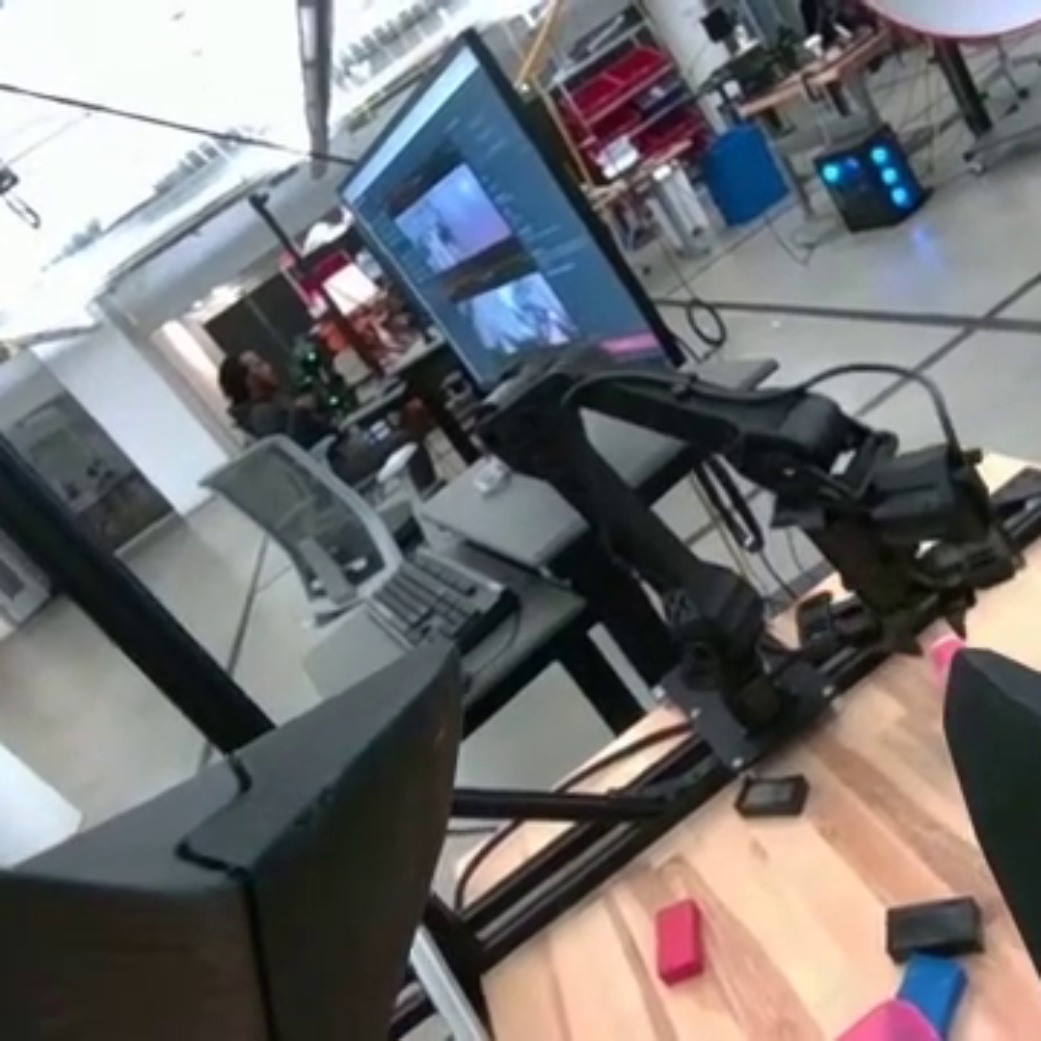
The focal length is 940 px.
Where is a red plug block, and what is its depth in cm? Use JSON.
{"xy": [680, 920], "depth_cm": 76.4}
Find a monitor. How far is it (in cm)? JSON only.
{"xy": [481, 229], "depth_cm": 125.0}
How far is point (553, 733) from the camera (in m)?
2.836
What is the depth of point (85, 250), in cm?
490.5
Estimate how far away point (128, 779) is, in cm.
440.1
